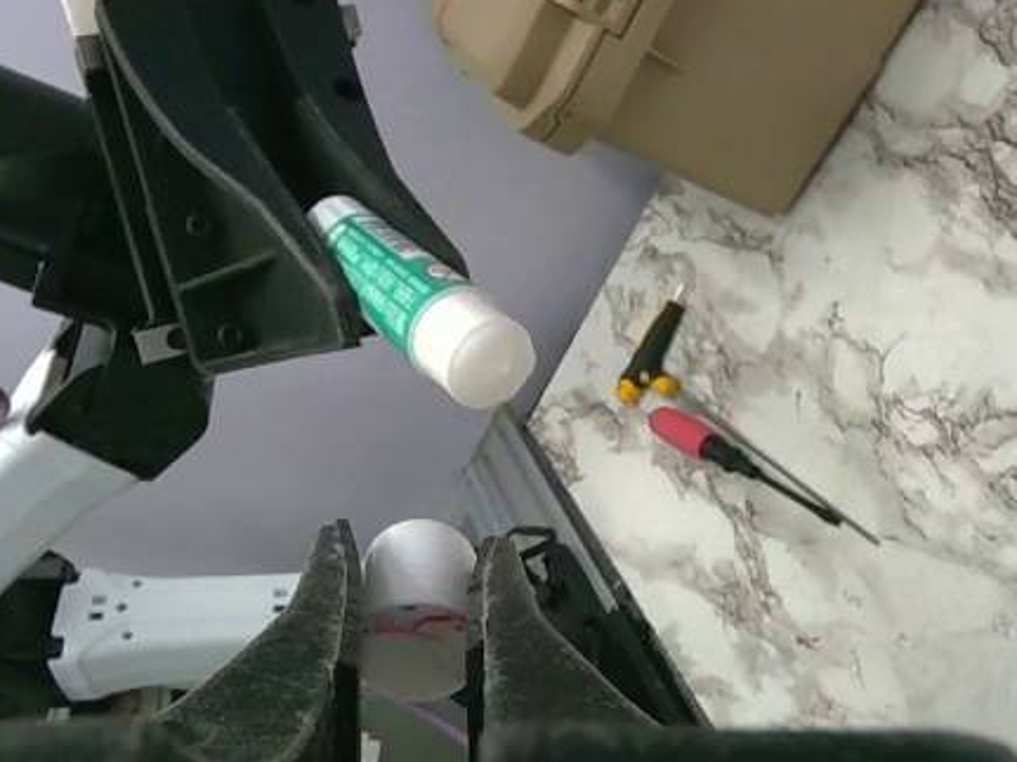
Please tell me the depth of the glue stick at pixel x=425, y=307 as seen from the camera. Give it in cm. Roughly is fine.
approx. 17 cm
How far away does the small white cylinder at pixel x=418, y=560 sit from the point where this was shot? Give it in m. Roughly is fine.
approx. 0.14 m
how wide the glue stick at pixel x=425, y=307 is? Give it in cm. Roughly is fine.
approx. 2 cm
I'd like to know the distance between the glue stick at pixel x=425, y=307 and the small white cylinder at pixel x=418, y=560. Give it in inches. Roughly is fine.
approx. 2 in
